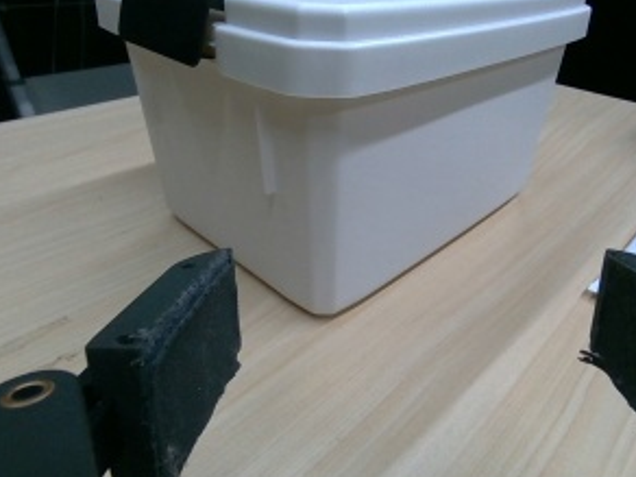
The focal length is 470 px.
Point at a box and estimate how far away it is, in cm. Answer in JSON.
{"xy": [345, 140], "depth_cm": 19.1}
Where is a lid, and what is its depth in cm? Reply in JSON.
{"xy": [314, 40], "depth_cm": 16.6}
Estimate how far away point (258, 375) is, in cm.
21.4
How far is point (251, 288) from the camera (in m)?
0.263
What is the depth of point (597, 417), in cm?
20.4
